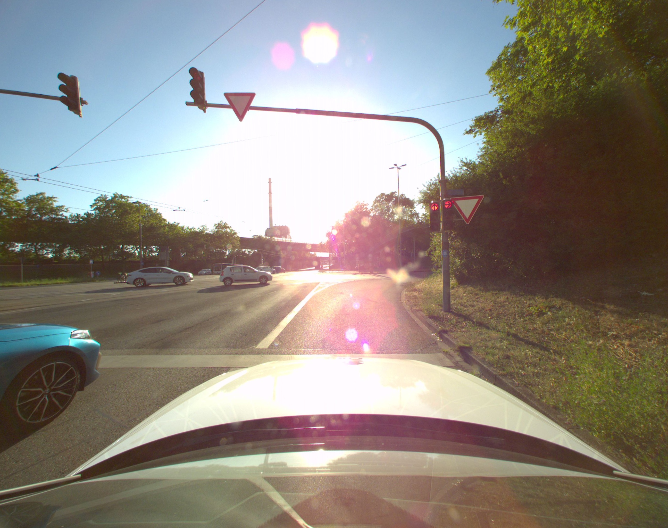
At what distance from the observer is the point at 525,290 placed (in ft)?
22.7

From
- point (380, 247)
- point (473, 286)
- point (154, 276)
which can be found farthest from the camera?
point (380, 247)

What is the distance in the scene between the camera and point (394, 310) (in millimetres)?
7990

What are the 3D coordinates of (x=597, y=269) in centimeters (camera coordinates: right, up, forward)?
(630, -15, 609)

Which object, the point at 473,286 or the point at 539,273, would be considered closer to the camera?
the point at 539,273

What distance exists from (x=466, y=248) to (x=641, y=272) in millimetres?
4784

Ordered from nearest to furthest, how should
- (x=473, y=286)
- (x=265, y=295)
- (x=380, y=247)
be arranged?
(x=473, y=286), (x=265, y=295), (x=380, y=247)

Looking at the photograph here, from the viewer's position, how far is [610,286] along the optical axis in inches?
202

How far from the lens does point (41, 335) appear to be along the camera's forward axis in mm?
2436

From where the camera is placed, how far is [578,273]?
20.7 ft

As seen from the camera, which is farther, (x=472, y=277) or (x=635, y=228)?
(x=472, y=277)

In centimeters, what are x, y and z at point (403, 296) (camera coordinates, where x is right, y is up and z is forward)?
(290, -150, 1118)

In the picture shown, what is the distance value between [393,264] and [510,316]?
2661 inches

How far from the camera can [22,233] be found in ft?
157

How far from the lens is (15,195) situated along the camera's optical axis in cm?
3222

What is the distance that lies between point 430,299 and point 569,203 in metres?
4.58

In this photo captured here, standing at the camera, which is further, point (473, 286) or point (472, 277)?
point (472, 277)

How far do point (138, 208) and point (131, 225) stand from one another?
427cm

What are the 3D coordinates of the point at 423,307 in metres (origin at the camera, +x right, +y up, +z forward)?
(2.32, -1.22, 6.90)

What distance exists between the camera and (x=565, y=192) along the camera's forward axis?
7049 mm

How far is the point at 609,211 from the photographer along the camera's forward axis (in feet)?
19.6

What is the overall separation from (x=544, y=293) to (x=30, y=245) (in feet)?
252

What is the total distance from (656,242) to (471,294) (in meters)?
4.18
